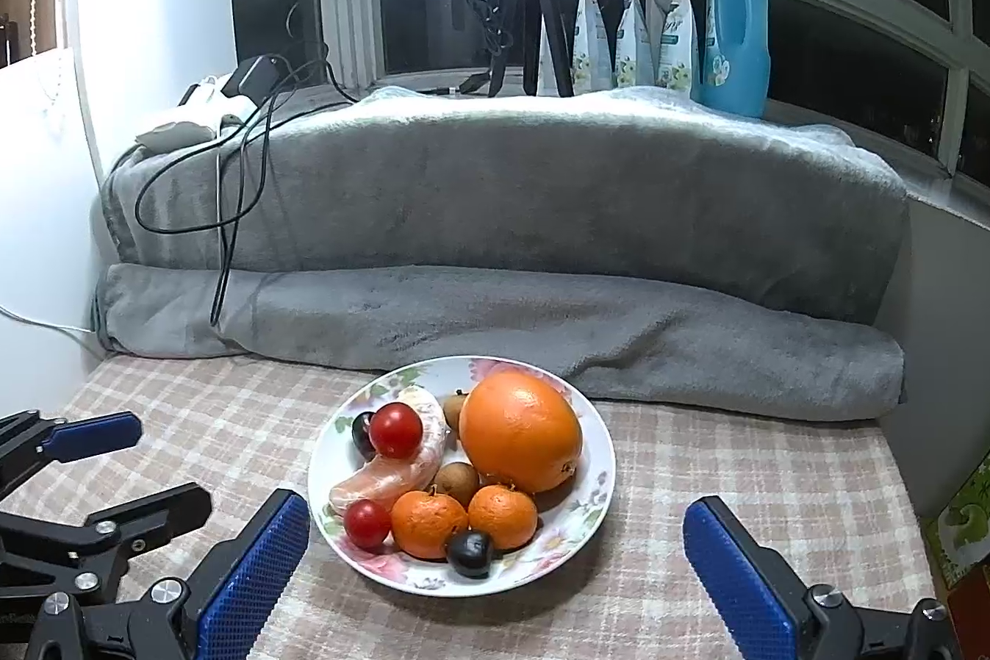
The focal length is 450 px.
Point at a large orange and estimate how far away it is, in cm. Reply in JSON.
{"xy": [519, 432], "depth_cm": 23.4}
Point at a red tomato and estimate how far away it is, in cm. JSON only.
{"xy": [397, 429], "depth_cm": 24.9}
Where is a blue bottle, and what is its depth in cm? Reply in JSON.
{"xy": [736, 64], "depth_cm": 42.5}
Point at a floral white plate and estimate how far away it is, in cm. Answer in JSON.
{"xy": [569, 522], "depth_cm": 22.9}
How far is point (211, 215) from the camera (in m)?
0.372
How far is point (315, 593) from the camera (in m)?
0.221
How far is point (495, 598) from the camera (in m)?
0.221
